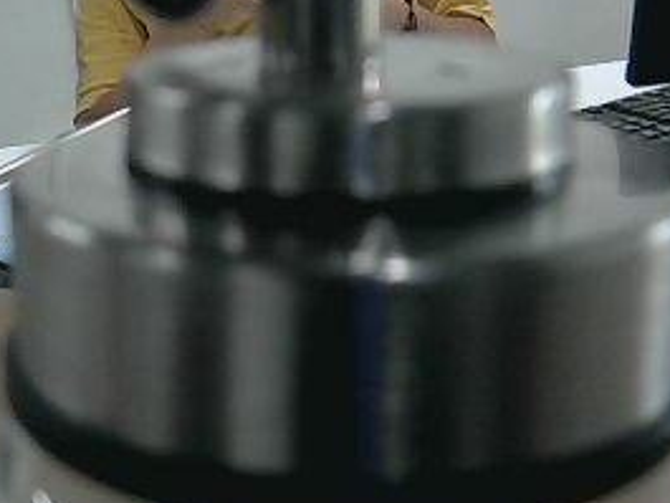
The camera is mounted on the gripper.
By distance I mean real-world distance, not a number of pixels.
I'd like to know the distance between the spot at (x=597, y=92) and the spot at (x=307, y=92). Reply in plain English.
That's roughly 102.7 cm.

Estimate how far the spot at (x=115, y=276) lies from the spot at (x=284, y=51) in the physical scene. Reply in plain English.
Roughly 7.2 cm in a straight line.

What is the distance between the camera and the spot at (x=544, y=115)? Reply in plain English.
Estimated at 37.7 cm.

If I'm looking through this camera, how far away is the spot at (x=115, y=276)? Reply in plain English.
That's 27.5 cm.

Camera distance of the spot at (x=347, y=56)? Reply in plain English.
I'd say 29.3 cm.

The spot at (x=307, y=92) and the spot at (x=597, y=92): which is further from the camera? Reply in plain English.
It's the spot at (x=597, y=92).

